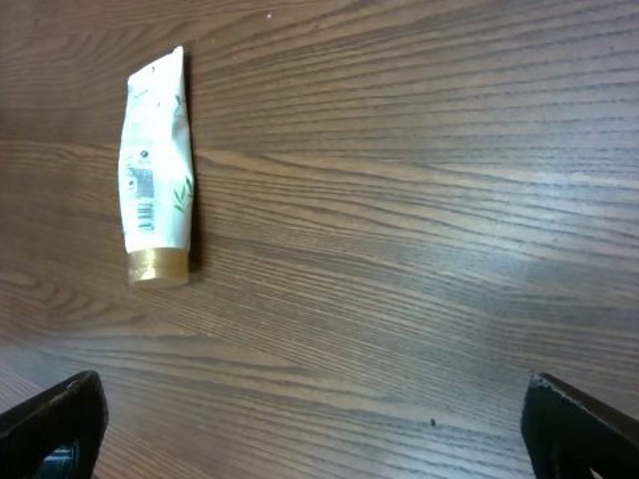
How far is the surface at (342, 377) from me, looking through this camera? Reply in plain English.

Approximately 0.322 metres.

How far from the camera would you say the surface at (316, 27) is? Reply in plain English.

Approximately 0.337 metres.

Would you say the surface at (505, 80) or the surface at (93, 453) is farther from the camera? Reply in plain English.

The more distant is the surface at (505, 80).

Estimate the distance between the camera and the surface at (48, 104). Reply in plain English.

About 0.497 metres from the camera.

